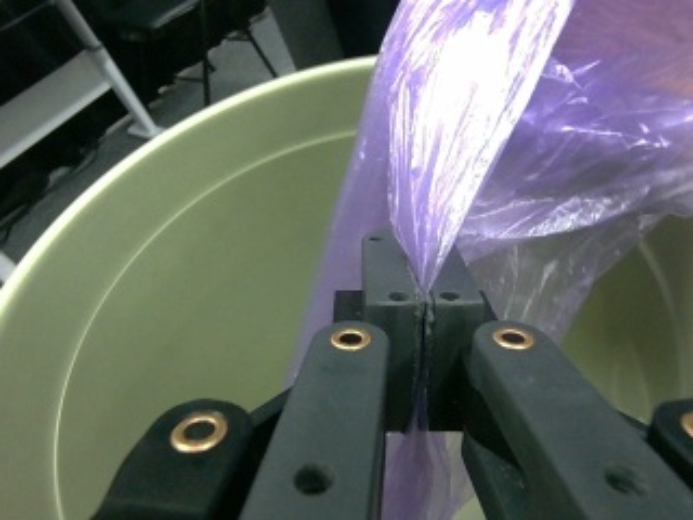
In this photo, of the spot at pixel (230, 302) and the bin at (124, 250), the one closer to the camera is the bin at (124, 250).
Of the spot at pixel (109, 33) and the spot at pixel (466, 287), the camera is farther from the spot at pixel (109, 33).
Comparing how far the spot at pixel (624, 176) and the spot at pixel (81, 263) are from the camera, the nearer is the spot at pixel (624, 176).
